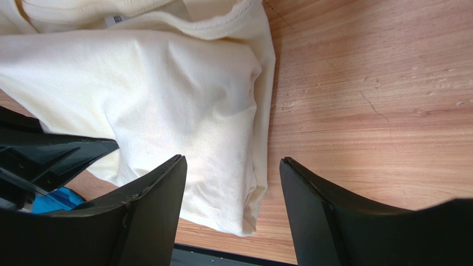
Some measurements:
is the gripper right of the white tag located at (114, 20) Yes
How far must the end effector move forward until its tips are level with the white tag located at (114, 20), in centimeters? About 8.0 centimeters
